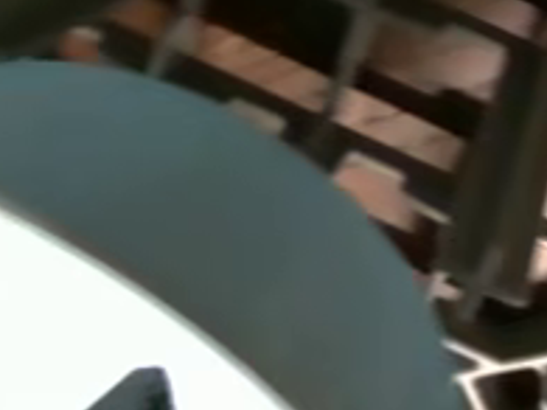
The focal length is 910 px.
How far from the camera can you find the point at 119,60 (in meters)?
0.211

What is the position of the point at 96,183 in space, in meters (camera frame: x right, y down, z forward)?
(-0.015, -0.002, 0.085)

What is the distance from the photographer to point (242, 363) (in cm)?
7.8

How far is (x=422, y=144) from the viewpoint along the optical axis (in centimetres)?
21.6

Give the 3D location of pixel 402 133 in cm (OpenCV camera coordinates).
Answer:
(3.1, -1.7, 21.6)

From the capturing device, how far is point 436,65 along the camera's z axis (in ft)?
0.666

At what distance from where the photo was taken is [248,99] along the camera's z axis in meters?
0.211

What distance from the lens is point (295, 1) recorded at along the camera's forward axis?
206mm

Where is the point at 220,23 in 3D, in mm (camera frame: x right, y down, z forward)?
(-12, -43, 216)

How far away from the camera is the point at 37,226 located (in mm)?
77

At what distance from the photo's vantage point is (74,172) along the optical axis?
8.5 cm

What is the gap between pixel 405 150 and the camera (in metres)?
0.218
